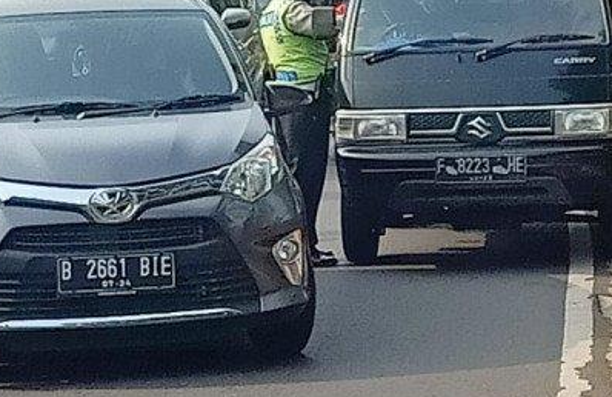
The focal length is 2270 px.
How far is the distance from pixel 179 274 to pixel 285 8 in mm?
4212

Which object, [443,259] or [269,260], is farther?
[443,259]

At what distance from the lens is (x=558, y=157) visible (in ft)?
41.8

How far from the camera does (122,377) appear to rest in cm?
995

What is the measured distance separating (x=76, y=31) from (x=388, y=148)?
2667mm

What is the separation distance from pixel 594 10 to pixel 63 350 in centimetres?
482

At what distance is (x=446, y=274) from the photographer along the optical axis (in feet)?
42.7

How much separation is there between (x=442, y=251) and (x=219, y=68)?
370 centimetres

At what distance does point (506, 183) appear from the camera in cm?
1276

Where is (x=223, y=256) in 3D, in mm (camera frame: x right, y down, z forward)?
(-346, 242, 9570)

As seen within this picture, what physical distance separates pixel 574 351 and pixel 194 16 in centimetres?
247

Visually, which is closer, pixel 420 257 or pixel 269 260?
pixel 269 260

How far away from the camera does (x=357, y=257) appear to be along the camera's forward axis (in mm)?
13351

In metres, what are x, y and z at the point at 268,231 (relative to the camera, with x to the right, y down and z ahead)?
(-0.16, 0.14, 9.70)

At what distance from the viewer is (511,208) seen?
12847mm

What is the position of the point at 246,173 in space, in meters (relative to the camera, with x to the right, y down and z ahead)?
(-0.25, -0.11, 9.79)

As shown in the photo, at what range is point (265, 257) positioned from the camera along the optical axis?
9.69m

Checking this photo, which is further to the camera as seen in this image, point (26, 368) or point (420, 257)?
point (420, 257)

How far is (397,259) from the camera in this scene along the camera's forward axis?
13.7 m

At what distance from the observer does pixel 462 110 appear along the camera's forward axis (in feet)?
42.1

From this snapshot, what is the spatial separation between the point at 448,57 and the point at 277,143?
114 inches
